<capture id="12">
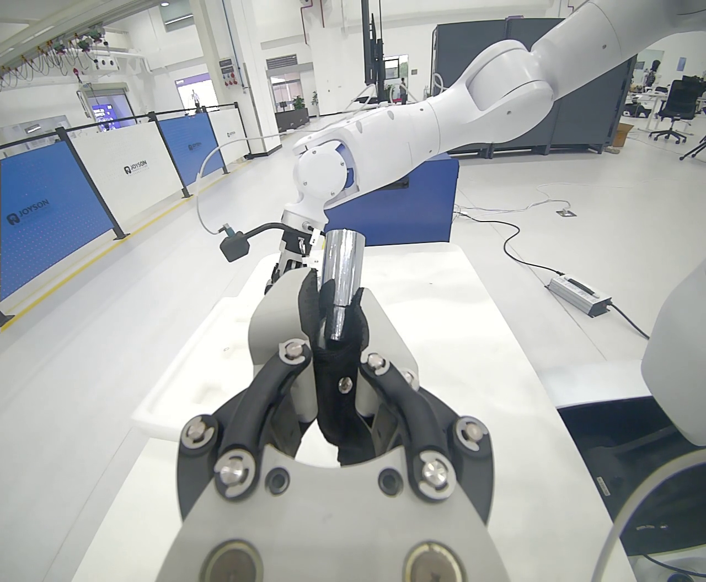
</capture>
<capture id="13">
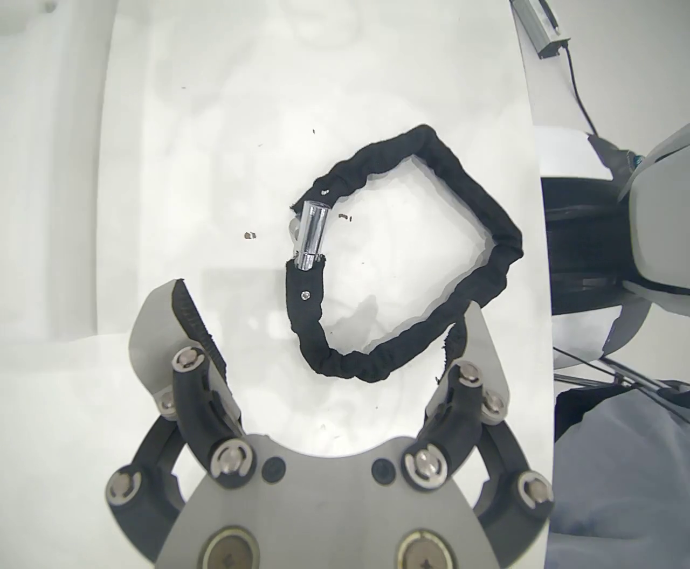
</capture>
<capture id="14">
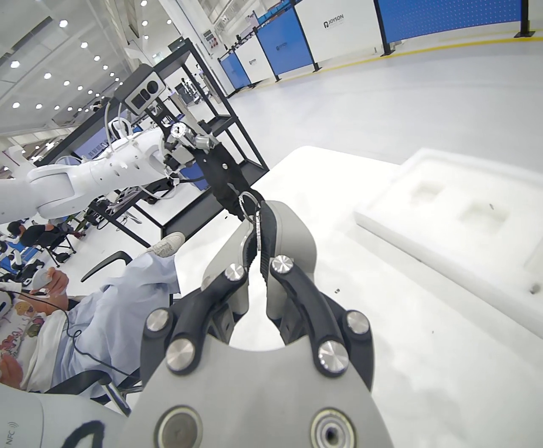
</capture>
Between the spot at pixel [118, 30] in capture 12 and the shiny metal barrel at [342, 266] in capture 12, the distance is 8.7 m.
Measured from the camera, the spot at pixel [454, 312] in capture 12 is 0.5 m away.
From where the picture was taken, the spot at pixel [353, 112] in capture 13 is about 0.2 m away.
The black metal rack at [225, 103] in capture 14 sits 1.0 m from the camera.
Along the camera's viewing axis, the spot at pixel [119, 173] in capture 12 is 3.1 m out.
